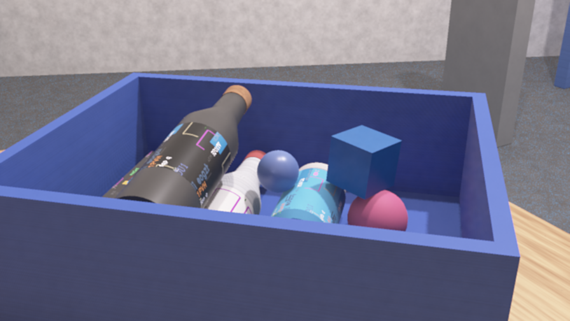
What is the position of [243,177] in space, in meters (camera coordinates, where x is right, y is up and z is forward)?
(-0.041, -0.017, 0.565)

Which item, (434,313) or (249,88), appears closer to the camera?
(434,313)

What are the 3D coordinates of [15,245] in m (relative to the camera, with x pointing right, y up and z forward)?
(-0.201, -0.063, 0.427)

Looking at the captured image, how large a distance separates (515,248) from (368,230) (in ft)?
0.285

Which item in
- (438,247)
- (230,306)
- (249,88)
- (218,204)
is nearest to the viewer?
(438,247)

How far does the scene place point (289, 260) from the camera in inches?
14.66

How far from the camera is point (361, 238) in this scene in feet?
1.156

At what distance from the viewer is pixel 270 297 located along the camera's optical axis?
1.277 ft

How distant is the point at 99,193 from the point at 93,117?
82 mm

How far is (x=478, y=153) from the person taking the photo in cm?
48.4

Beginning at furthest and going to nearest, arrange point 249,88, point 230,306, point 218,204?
point 249,88
point 218,204
point 230,306

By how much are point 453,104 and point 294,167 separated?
19.0 centimetres

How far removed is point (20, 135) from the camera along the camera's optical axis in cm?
260.7

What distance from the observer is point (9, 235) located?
1.392 ft

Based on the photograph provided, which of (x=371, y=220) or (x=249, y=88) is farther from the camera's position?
(x=249, y=88)

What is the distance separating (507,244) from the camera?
1.126 ft

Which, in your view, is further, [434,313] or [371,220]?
[371,220]

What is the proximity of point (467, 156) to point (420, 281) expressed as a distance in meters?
0.262

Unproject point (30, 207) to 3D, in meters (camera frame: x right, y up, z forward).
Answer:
(-0.181, -0.034, 0.407)

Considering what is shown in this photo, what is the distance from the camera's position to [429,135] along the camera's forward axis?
0.615 meters

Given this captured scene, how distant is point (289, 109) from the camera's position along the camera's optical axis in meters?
0.641

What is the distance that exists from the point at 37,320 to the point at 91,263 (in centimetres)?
8.7

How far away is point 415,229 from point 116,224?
0.309 metres
